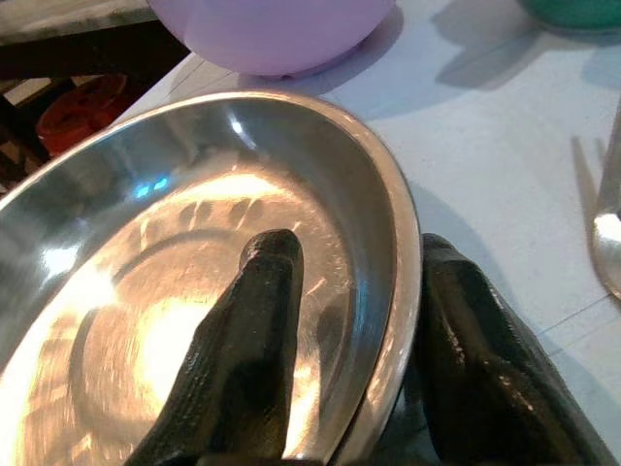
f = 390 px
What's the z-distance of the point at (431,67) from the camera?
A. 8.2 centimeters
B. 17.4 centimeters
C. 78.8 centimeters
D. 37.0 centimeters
B.

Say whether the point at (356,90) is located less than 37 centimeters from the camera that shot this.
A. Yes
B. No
A.

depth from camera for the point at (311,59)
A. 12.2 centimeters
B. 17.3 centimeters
B.

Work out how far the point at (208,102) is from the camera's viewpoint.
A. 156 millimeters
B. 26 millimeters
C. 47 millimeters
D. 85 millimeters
A.

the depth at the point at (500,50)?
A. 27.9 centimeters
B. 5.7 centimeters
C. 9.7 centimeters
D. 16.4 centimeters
D.

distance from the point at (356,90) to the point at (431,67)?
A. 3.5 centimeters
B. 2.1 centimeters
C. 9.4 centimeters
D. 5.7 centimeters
A.

